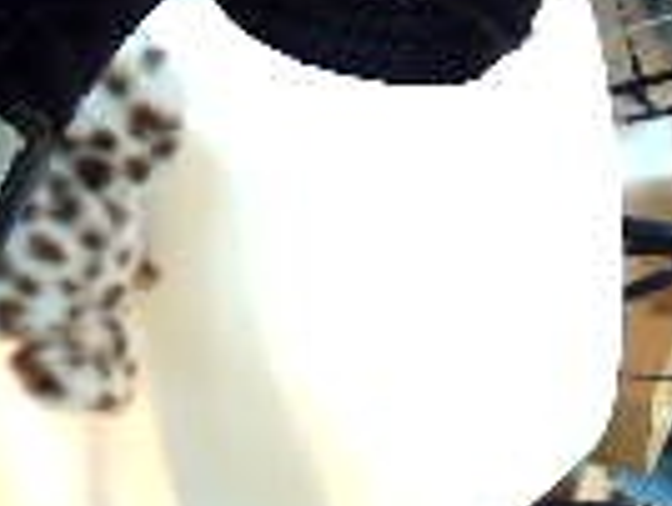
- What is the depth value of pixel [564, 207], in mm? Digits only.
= 376
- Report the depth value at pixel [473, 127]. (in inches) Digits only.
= 11.9
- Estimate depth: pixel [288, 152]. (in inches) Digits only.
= 8.8
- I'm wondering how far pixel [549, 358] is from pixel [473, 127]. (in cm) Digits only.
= 25.3
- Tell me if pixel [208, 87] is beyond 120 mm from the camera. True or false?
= True.
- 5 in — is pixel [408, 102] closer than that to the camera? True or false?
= False.
